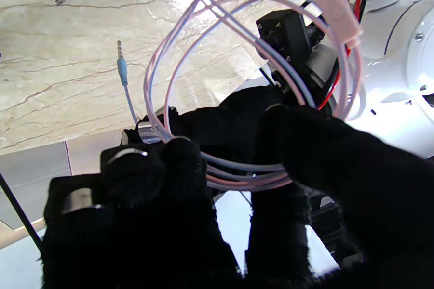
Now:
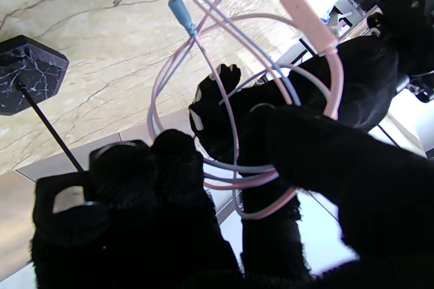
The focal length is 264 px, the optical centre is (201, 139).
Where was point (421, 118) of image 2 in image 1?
hidden
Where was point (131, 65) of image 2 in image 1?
[78, 70]
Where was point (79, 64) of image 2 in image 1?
[15, 60]
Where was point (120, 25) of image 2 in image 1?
[64, 26]
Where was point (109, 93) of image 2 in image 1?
[51, 97]
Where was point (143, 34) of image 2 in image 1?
[91, 39]
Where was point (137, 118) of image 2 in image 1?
[85, 128]
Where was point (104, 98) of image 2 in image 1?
[46, 101]
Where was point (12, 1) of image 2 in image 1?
out of view
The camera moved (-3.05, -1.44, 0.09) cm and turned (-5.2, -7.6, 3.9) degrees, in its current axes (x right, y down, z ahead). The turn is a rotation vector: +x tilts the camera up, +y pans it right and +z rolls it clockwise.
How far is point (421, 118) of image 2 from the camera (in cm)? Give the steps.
In image 1: hidden, so can't triangulate
Depth ≈ 395.0 cm
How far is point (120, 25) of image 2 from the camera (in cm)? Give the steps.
In image 1: (64, 26)
Lens distortion: small
Without the rotation = (64, 26) rotated by (5.2, 7.6, -3.9) degrees = (93, 13)
Parallax in x = 93 - 120 = -27 px
Pixels from centre = 93 - 201 = -108 px
Depth = (focal length * move right - pixels from centre * move ahead) / parallax = (264 * (-3.05) - (-108) * 0.09) / (-27) = (-805.2 - (-9.72)) / (-27) = -795.48 / (-27) = 29.5 cm
